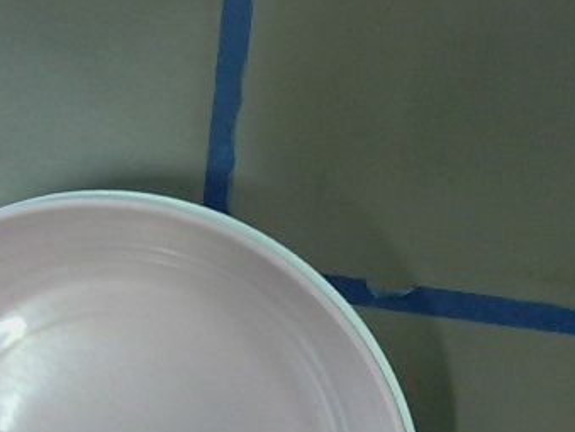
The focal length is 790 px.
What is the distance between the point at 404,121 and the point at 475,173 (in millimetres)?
32

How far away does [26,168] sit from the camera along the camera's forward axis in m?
0.305

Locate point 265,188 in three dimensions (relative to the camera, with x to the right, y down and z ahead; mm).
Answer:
(-8, -10, 292)

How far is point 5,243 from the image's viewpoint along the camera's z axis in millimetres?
274

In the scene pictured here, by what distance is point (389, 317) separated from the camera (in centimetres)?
28.8

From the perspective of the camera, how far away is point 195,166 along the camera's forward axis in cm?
29.8

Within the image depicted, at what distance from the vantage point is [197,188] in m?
0.298

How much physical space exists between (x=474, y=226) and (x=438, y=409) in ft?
0.226

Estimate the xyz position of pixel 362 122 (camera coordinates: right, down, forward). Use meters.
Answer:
(0.027, -0.034, 0.287)

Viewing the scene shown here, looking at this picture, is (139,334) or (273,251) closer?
(273,251)

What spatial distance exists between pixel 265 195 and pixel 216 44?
0.191 feet

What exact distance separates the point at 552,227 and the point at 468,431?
81mm

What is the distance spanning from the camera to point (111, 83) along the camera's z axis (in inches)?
11.75

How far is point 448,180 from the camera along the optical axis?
0.937ft

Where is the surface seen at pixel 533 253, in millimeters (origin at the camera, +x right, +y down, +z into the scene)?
(89, 14, 285)

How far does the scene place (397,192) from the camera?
287mm

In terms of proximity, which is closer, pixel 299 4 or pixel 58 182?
pixel 299 4

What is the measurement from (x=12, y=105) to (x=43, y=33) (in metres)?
0.030

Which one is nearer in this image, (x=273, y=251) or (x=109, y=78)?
(x=273, y=251)

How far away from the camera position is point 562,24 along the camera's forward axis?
27.8 centimetres

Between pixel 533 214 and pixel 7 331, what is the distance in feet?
0.650
